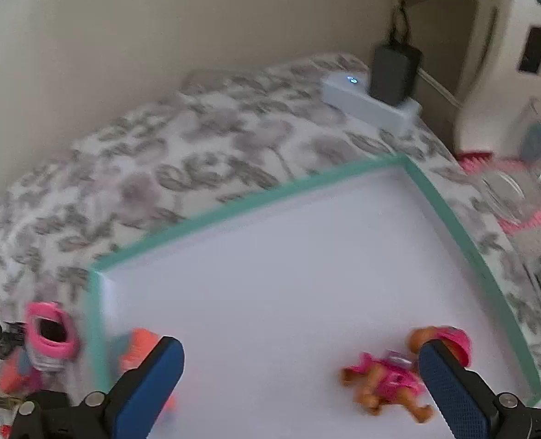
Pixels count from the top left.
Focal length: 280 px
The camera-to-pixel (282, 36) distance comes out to 408 millimetres.
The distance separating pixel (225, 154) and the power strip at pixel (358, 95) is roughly 162 millimetres.
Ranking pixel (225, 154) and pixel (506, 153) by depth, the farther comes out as pixel (225, 154).
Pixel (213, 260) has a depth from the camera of 225 millimetres.
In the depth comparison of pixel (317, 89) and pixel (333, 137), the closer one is pixel (333, 137).
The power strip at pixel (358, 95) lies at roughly 289 millimetres from the camera.
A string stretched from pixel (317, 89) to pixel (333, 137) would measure 107 millimetres.
